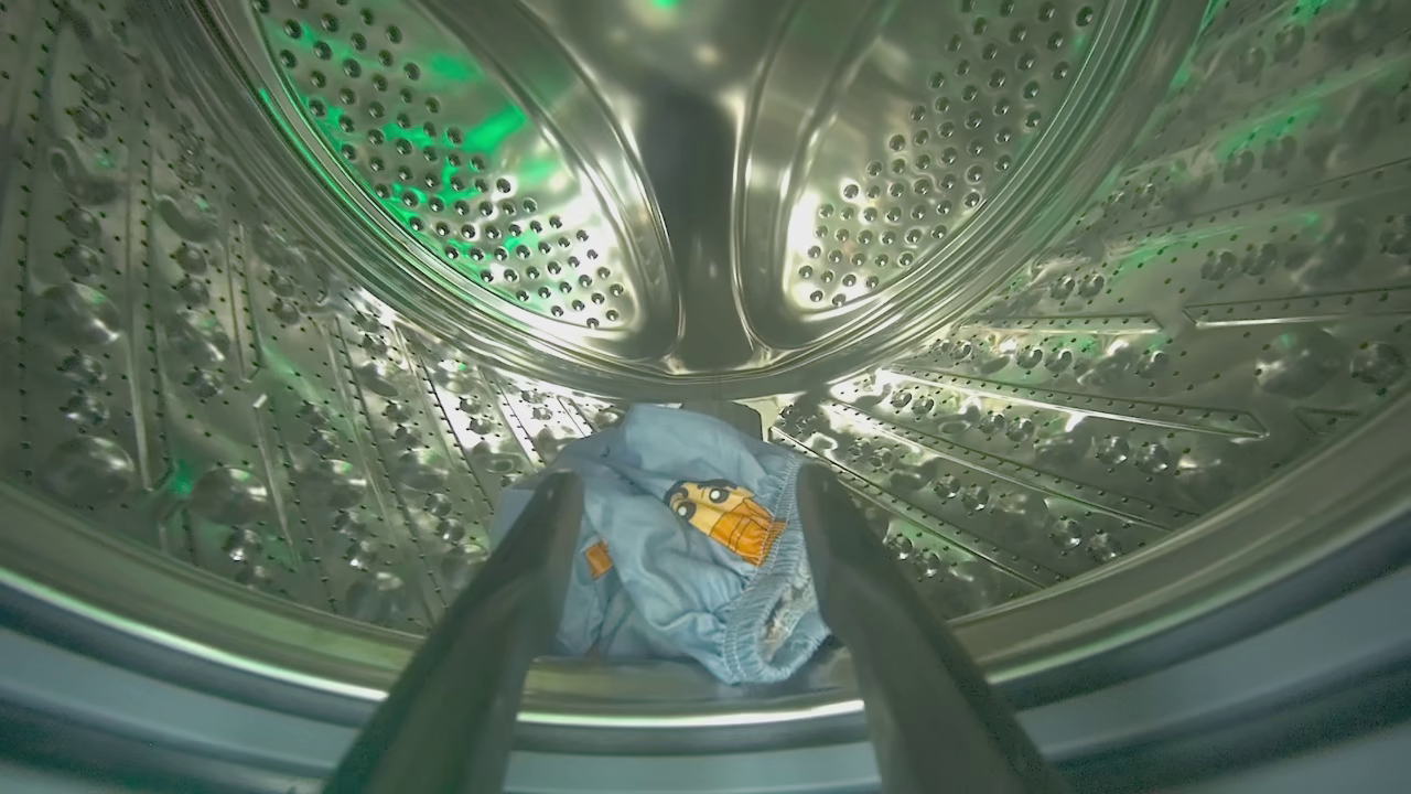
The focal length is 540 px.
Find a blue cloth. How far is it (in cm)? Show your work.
Position in the image: (692, 580)
Endpoints: (679, 410), (693, 657)
Size in pixels = sqrt((693 - 679)**2 + (657 - 410)**2) = 247 px
Actual size ~ 9.8 cm
Depth = focal length * actual size / size in pixels = 540 * 9.8 / 247 = 21.4 cm
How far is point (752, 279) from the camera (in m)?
0.372
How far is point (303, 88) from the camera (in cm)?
29.9
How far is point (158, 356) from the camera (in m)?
0.227
